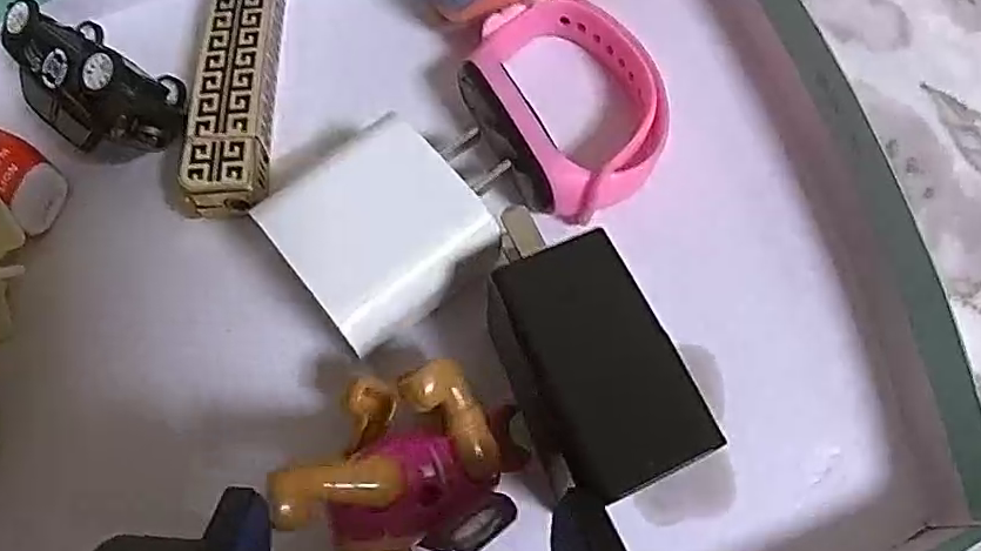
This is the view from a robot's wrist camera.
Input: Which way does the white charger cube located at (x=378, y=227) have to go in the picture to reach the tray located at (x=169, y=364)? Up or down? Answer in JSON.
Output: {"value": "down"}
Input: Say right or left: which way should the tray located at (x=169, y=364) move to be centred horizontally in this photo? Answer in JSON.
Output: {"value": "right"}
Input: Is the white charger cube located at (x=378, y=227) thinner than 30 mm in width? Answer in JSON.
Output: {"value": false}
